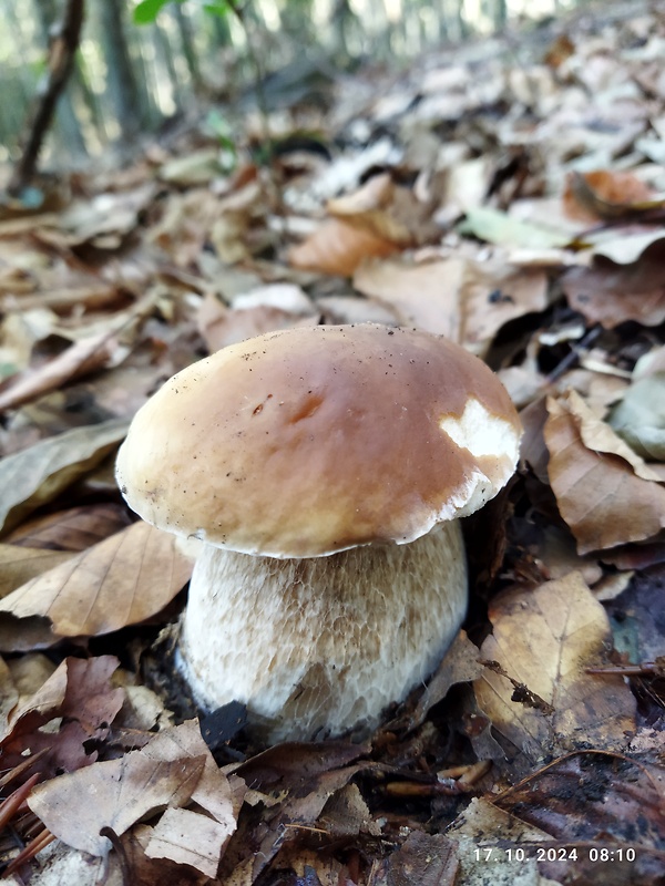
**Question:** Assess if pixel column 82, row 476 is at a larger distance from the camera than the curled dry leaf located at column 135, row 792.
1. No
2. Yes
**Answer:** 2.

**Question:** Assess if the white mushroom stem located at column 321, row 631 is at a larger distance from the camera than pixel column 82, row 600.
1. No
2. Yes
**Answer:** 1.

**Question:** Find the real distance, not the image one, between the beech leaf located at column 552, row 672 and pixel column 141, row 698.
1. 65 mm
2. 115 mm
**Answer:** 2.

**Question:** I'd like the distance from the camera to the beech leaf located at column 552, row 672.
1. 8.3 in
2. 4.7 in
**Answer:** 1.

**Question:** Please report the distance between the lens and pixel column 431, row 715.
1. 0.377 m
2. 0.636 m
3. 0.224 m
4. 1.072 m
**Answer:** 3.

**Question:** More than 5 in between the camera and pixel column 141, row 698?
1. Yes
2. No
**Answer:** 1.

